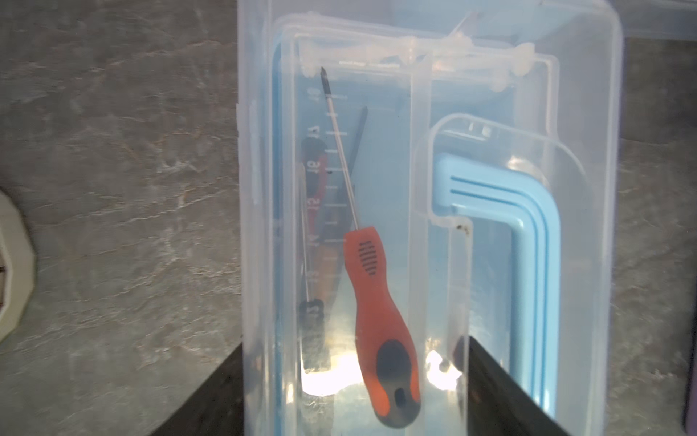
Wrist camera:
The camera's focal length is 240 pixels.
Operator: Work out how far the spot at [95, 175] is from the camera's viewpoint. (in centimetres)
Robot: Approximately 21.0 centimetres.
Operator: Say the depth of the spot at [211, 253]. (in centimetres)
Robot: About 21.4 centimetres from the camera.
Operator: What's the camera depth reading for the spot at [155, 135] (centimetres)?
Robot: 21.0 centimetres.
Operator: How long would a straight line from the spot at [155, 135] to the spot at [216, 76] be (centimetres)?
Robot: Straight line: 7.1 centimetres.
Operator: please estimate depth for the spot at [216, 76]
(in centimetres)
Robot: It's roughly 20.9 centimetres from the lens.
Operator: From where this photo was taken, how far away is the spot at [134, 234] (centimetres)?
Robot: Looks like 21.3 centimetres.
